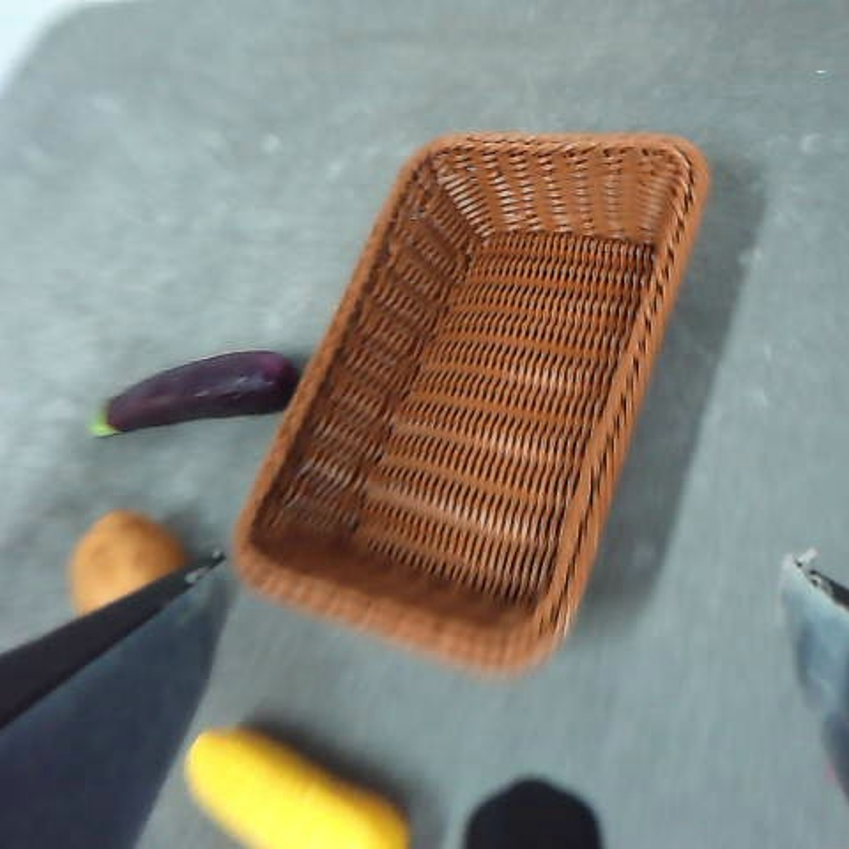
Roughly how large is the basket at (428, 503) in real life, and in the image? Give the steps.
Actual span ≈ 28.5 cm
Edge pixels: (385, 635), (551, 136)
Apparent span = √((551 − 385)² + (635 − 136)²) = 526 px
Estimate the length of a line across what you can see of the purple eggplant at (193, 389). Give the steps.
Actual span ≈ 3.5 cm
Edge pixels: (190, 364), (197, 418)
Apparent span = √((197 − 190)² + (418 − 364)²) = 54 px
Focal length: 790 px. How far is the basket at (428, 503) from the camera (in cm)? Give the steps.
Depth = focal length × actual span / apparent span = 790 × 28.5 / 526 = 42.8 cm
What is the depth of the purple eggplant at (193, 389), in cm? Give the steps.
Depth = focal length × actual span / apparent span = 790 × 3.5 / 54 = 51.2 cm
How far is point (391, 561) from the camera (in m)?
0.432
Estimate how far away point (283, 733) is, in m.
0.425
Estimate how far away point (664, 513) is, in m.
0.406
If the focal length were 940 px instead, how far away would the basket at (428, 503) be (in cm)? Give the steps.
Depth = focal length × actual span / apparent span = 940 × 28.5 / 526 = 50.9 cm
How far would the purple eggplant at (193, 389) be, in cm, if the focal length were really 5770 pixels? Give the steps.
Depth = focal length × actual span / apparent span = 5770 × 3.5 / 54 = 374.0 cm
